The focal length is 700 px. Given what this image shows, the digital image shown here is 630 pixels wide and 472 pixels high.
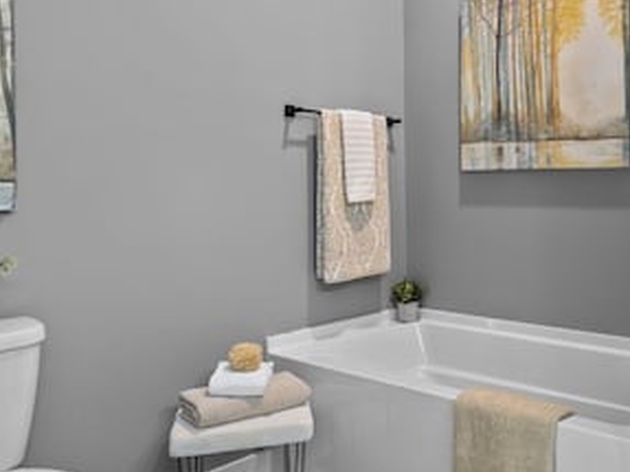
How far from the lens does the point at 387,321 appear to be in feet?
10.7

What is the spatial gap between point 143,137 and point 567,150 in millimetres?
1545

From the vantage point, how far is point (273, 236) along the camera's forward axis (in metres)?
2.83

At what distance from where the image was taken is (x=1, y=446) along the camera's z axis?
203 centimetres

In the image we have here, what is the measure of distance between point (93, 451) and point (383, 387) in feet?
3.00

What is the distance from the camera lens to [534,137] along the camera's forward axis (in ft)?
8.94

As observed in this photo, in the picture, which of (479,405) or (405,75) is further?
(405,75)

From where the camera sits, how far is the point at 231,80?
2661mm

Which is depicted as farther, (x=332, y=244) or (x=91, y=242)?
(x=332, y=244)

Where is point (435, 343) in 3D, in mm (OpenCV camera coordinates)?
(558, 487, 3176)

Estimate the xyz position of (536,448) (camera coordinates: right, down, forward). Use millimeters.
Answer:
(607, 581, 1870)

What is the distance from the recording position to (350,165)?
2.92m

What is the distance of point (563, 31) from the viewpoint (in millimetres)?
2594

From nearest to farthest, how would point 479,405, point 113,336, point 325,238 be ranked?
point 479,405 < point 113,336 < point 325,238

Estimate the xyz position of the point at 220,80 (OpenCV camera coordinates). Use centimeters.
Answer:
(-33, -57, 263)

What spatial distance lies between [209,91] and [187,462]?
1307mm

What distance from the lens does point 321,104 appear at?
295 centimetres

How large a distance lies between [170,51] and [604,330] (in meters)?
1.90

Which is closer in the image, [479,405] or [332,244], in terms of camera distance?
[479,405]

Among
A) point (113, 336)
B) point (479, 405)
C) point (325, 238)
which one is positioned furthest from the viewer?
point (325, 238)

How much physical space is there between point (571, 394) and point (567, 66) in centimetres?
130

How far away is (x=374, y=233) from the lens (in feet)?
10.1

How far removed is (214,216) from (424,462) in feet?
3.71
